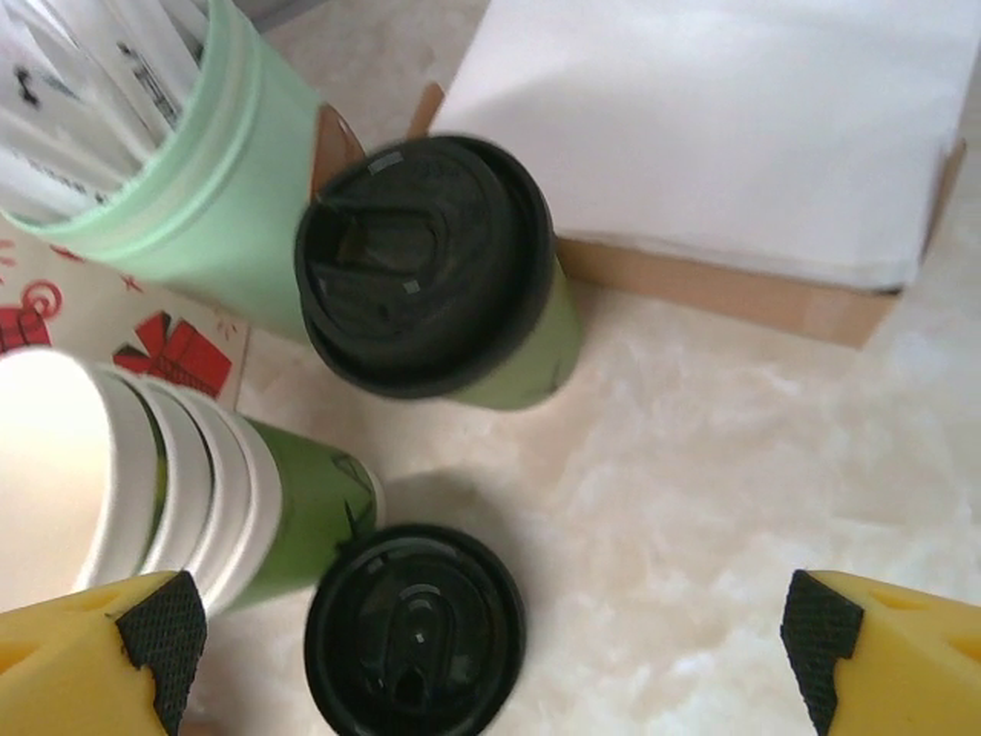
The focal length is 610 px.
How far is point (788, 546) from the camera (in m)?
0.233
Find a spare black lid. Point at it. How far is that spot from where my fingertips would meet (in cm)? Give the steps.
Where the fingertips would meet: pixel (494, 602), depth ~ 9.3 cm
Spare black lid: pixel (414, 632), depth ~ 25.0 cm
Forward = object depth - fingertip depth = 25.0 - 9.3 = 15.7 cm
Right of the fingertips ~ -3.2 cm
Down from the fingertips ~ 7.2 cm
Distance = sqrt(forward**2 + right**2 + down**2) = sqrt(15.7**2 + (-3.2)**2 + 7.2**2) = 17.6 cm
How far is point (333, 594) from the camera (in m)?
0.248
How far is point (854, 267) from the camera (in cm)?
19.6
